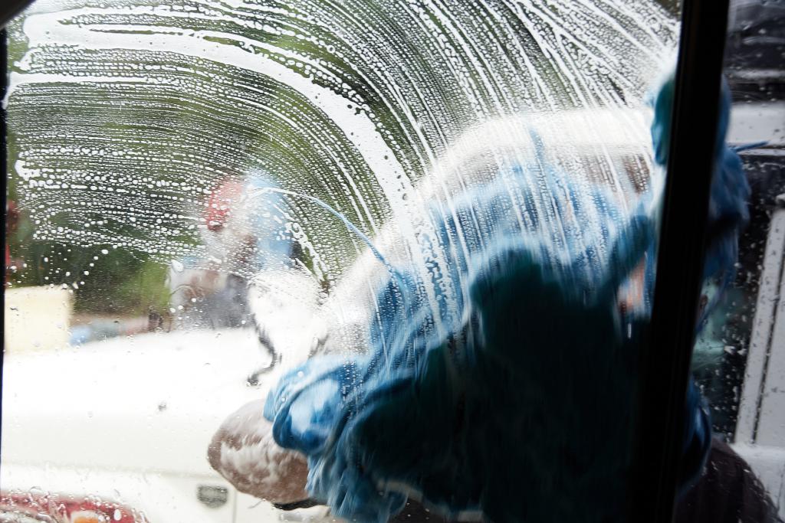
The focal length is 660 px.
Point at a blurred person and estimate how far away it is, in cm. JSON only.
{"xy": [232, 252], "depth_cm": 307.8}
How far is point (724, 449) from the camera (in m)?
2.960
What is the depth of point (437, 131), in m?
2.980
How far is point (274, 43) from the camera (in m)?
3.001
